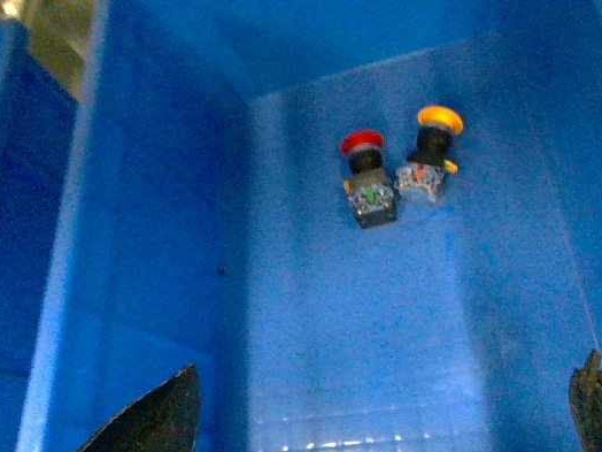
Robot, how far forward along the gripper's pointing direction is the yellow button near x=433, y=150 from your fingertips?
32.5 cm.
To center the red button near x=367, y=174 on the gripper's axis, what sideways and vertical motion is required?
Right 1.1 cm; down 4.9 cm.
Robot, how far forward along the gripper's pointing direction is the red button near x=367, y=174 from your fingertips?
31.6 cm.
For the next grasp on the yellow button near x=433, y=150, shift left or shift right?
Right.
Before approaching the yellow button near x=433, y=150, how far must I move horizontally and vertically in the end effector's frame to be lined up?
Right 6.9 cm; down 3.0 cm.
